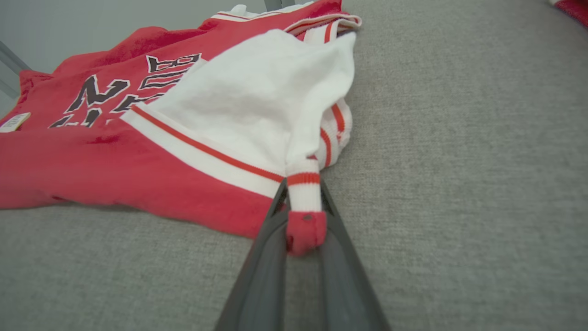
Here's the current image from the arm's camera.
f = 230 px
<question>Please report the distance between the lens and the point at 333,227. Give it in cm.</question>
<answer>7.1 centimeters.</answer>
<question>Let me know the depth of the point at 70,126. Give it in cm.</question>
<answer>17.9 centimeters.</answer>
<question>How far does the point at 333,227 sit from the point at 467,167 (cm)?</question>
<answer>6.6 centimeters.</answer>
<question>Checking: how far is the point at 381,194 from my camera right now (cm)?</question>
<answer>9.5 centimeters.</answer>
